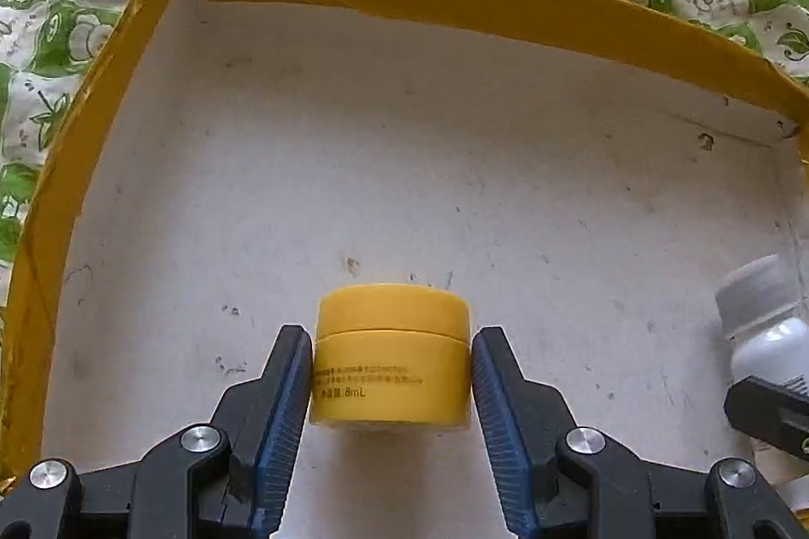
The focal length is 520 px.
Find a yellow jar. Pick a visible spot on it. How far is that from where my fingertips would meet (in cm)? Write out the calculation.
Where the fingertips would meet: at (388, 339), depth ≈ 13.1 cm
Yellow jar: at (393, 358), depth ≈ 10.5 cm
Ahead = object depth − fingertip depth = 10.5 − 13.1 = -2.6 cm
Right of the fingertips ≈ 0.1 cm
Down from the fingertips ≈ -0.3 cm
Distance = √(ahead² + right² + down²) = √((-2.6)² + 0.1² + (-0.3)²) = 2.6 cm
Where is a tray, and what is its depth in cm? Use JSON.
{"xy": [482, 2], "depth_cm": 18.0}
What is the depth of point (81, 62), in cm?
17.2
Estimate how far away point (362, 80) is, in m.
0.19
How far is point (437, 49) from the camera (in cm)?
19.2
